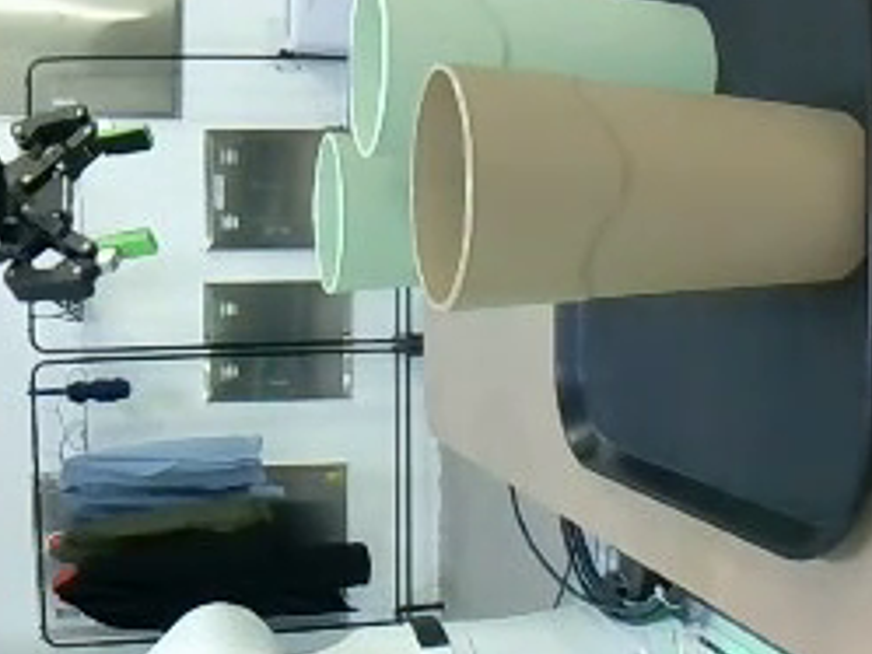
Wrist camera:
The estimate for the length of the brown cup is 16.9 centimetres.
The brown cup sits 41.1 centimetres from the camera.
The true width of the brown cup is 7.1 centimetres.
